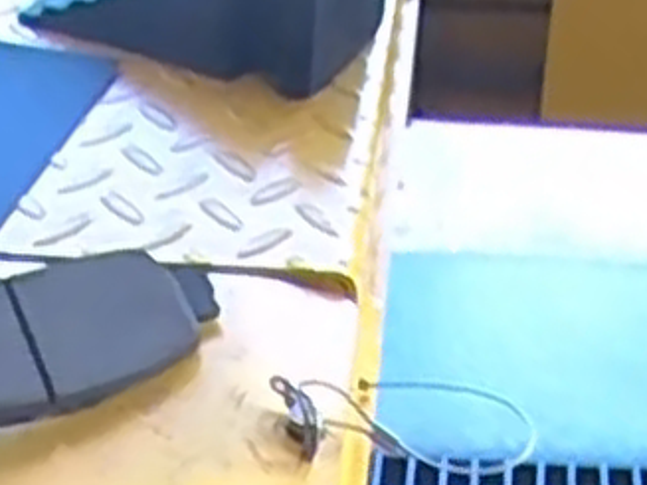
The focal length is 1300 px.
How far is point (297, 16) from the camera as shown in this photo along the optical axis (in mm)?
638

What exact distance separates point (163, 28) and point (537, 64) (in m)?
0.418

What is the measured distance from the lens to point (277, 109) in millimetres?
633

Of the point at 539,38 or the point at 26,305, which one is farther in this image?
the point at 539,38

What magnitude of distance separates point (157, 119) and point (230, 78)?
0.061 metres

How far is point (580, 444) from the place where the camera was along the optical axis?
2262 mm

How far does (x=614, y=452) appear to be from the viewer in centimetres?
225.8

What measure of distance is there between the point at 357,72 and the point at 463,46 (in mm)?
402

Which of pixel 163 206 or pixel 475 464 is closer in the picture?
pixel 163 206

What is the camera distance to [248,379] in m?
0.473

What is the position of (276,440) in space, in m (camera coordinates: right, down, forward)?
(-0.017, 0.070, 0.458)

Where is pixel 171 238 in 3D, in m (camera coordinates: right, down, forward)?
(-0.063, -0.001, 0.552)

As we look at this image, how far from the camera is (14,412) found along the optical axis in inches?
17.61

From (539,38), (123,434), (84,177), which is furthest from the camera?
(539,38)

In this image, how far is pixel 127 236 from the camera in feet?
1.819

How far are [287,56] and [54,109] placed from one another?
0.114 m

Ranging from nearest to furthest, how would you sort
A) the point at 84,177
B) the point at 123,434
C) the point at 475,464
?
the point at 123,434
the point at 84,177
the point at 475,464

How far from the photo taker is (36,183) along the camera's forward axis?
58.8 cm

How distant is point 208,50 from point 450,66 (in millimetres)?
439

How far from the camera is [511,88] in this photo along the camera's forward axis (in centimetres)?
105.7

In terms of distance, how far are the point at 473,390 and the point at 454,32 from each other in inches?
51.40

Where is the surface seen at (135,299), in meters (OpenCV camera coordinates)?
(-0.068, 0.021, 0.486)

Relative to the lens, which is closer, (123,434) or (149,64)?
(123,434)
